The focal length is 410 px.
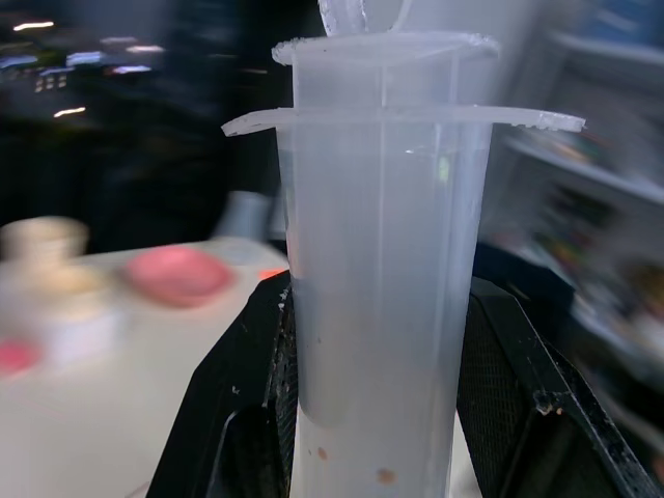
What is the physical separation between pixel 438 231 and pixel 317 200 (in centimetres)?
2.1

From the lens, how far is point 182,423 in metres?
0.06

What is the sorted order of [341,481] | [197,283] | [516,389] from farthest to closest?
[197,283], [341,481], [516,389]

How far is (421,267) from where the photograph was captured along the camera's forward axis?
0.226 ft

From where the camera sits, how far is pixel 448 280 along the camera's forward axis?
2.80 inches

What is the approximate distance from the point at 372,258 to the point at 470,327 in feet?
0.09

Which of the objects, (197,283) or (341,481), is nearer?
(341,481)

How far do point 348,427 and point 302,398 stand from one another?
1.1cm

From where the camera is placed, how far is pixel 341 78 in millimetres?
66

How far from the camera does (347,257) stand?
0.229ft

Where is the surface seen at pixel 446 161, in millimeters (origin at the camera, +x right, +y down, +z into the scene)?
(18, -14, 65)

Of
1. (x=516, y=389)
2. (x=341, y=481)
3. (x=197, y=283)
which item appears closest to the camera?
(x=516, y=389)

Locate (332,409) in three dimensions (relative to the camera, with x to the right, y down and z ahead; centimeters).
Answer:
(0.0, 3.1, 8.2)

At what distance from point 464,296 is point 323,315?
0.03m

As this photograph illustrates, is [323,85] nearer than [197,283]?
Yes

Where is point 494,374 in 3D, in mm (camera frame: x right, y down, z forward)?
(27, 20, 68)

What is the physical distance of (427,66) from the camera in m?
0.06

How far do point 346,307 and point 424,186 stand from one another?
2.5 centimetres

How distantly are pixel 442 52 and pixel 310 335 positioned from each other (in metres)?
0.05

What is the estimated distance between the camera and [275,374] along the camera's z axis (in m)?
0.07

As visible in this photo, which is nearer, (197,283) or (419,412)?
(419,412)

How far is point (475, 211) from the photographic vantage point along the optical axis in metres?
0.07

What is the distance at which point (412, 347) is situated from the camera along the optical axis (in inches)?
2.89
